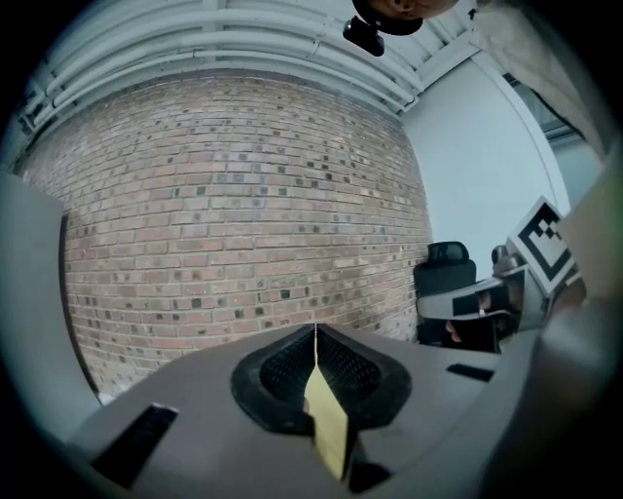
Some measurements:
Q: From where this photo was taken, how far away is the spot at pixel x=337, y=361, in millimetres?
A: 79 millimetres
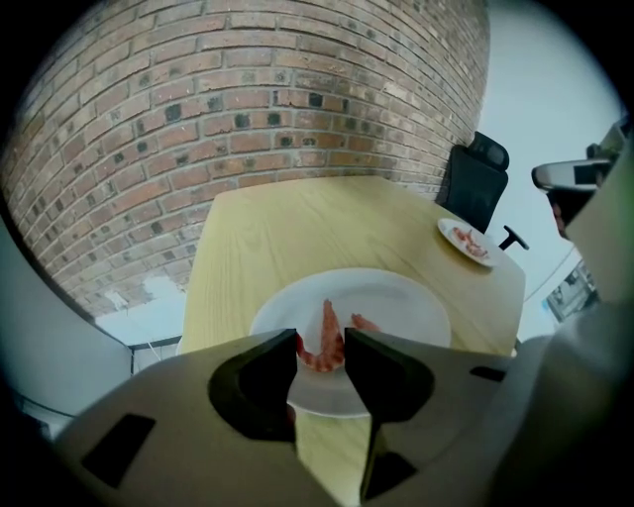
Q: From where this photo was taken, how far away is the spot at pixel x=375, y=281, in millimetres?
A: 152 millimetres
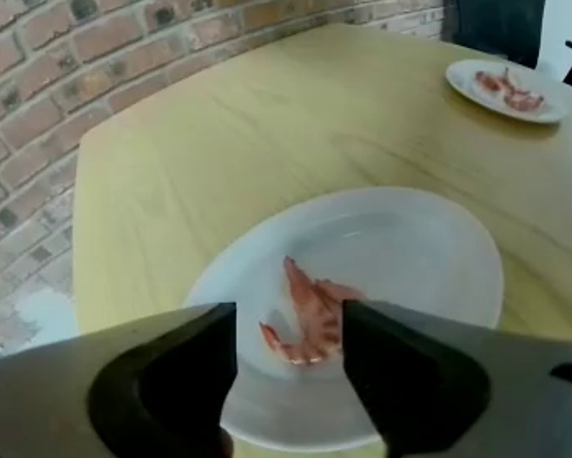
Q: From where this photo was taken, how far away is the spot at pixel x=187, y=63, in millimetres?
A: 384 millimetres
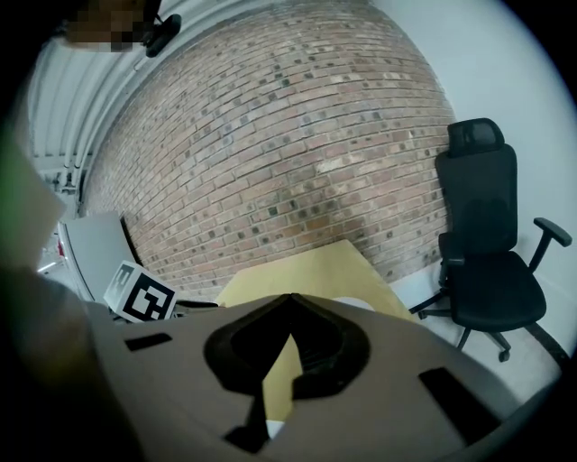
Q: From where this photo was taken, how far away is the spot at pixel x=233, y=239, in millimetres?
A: 698 millimetres
